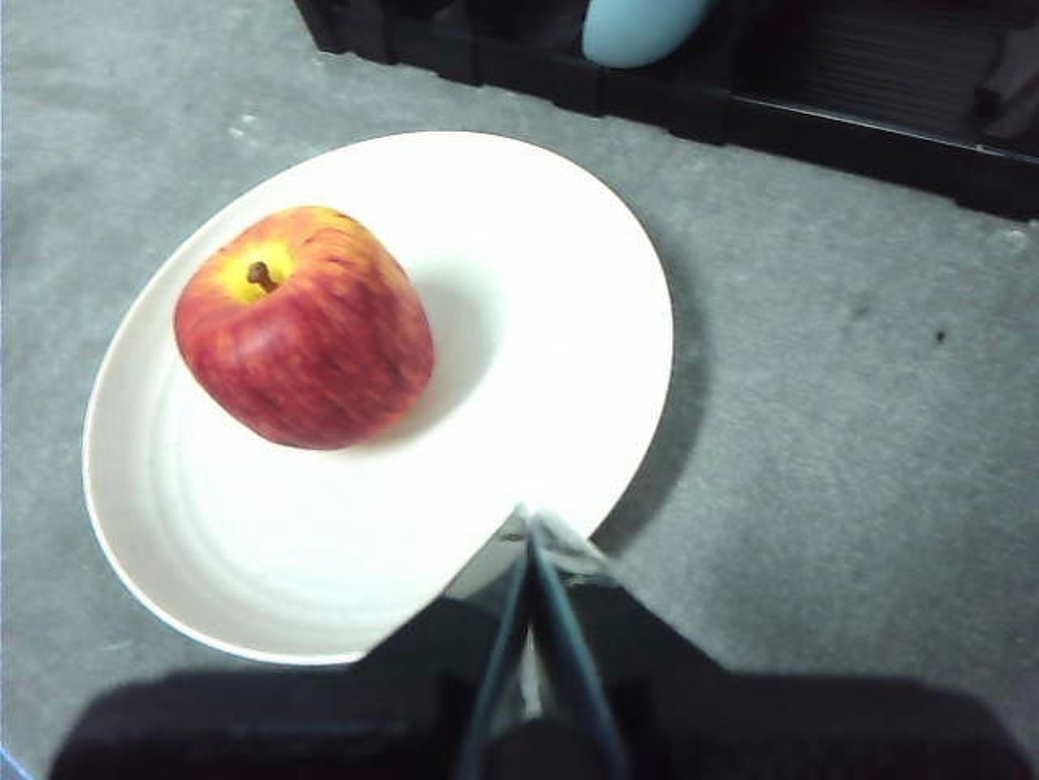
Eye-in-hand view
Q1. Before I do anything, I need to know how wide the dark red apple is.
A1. The dark red apple: about 6.8 cm.

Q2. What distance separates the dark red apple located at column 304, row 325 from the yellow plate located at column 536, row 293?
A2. I get 9.5 cm.

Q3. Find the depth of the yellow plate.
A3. About 26.9 cm.

